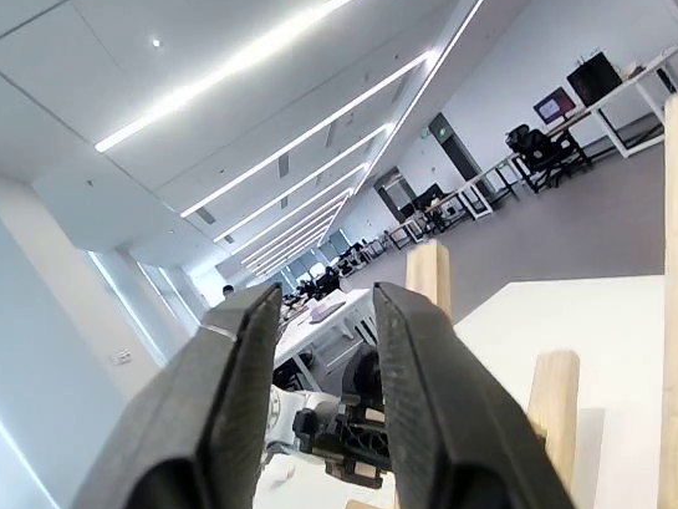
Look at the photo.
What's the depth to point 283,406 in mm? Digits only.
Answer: 371
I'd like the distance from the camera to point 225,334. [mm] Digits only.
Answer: 69
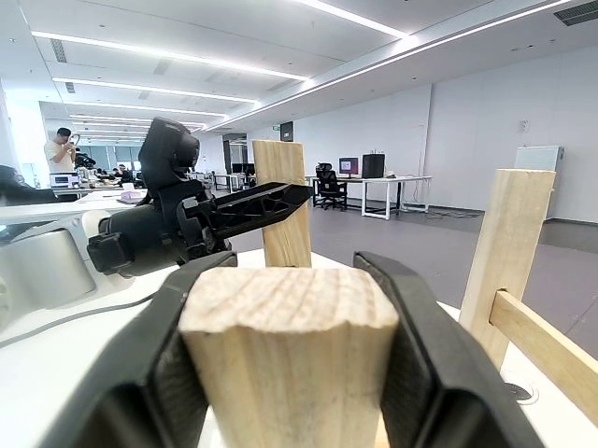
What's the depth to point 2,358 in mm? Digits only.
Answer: 356
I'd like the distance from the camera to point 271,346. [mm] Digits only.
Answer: 62
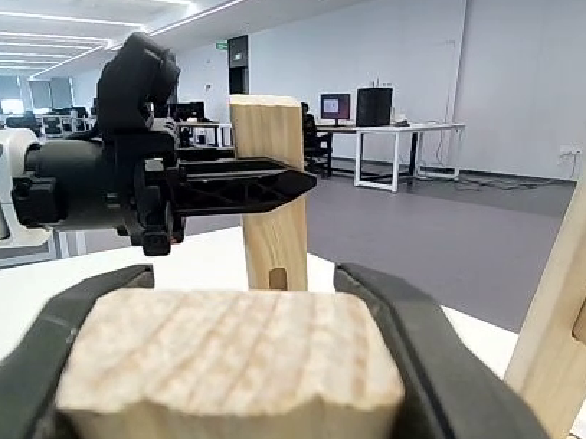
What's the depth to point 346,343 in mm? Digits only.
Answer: 67
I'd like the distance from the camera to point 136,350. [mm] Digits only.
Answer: 63
